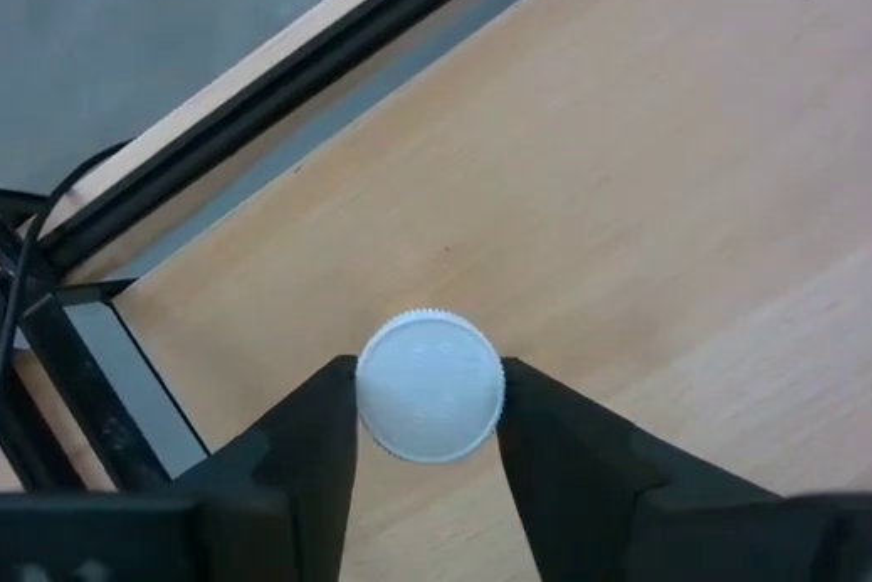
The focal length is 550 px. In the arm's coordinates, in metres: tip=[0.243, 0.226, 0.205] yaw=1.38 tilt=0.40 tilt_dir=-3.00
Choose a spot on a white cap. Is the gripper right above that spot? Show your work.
White cap: pixel (430, 370)
Spot straight below the gripper: (428, 379)
Error right in the image ≈ 0.001 m
Error up in the image ≈ 0.003 m
Image right, in the arm's axes = (cos(yaw), sin(yaw)) = (cos(1.38), sin(1.38)) = (0.190, 0.982)
Image up, in the arm's axes = (-sin(yaw), cos(yaw)) = (-0.982, 0.190)
Move = error right × image right + error up × image up = 0.001 × (0.190, 0.982) + 0.003 × (-0.982, 0.190) = (-0.003, 0.002) m
Target = tip + move = (0.243, 0.226) + (-0.003, 0.002) = (0.240, 0.228) m
Distance to move = √((-0.003)² + 0.002²) = 0.004 m
Lined up (within 0.02 m)? 0.004 < 0.02, so yes
